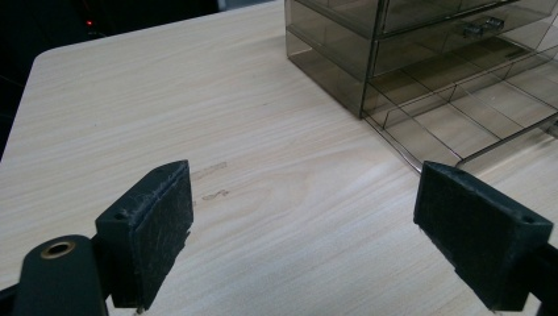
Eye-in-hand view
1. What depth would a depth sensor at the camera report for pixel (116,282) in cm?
about 6.4 cm
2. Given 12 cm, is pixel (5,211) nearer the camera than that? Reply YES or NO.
NO
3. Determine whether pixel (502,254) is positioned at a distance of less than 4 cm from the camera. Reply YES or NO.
NO
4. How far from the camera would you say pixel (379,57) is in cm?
about 21.1 cm
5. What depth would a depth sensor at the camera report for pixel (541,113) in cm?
about 24.2 cm
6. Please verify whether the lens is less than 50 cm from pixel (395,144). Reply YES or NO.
YES
